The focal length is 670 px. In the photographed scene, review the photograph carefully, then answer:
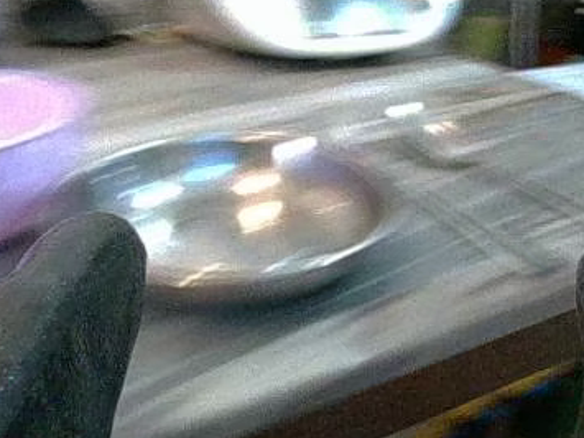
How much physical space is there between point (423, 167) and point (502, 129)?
0.111m

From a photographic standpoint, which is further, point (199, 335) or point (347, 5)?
point (347, 5)

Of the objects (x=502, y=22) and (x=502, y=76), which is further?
(x=502, y=22)

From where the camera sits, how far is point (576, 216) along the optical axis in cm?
36.5

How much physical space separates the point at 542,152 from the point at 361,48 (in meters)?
0.255

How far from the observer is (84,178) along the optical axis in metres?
0.326

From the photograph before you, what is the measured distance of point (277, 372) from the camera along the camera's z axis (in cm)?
24.8

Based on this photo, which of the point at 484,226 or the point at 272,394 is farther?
the point at 484,226

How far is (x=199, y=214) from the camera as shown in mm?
344

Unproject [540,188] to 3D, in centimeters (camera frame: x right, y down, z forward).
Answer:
(15.1, -1.8, 40.0)

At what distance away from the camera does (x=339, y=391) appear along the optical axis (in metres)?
0.253

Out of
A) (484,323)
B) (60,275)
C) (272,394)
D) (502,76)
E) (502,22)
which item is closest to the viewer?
(60,275)

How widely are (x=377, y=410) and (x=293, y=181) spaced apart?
0.454 feet

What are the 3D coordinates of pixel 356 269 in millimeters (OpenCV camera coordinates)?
(30, 23, 311)

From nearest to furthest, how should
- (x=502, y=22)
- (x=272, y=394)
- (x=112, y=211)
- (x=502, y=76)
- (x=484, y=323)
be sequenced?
1. (x=272, y=394)
2. (x=484, y=323)
3. (x=112, y=211)
4. (x=502, y=76)
5. (x=502, y=22)

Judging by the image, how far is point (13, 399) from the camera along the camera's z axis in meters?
0.062

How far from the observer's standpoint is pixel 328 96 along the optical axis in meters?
0.577

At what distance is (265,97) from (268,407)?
370 mm

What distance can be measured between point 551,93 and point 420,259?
35.8 cm

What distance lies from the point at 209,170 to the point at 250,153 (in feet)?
0.080

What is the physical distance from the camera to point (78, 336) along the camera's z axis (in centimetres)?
7.5

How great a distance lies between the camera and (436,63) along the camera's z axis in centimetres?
70.0

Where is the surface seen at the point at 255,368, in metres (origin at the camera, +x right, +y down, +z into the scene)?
(-0.013, 0.055, 0.250)
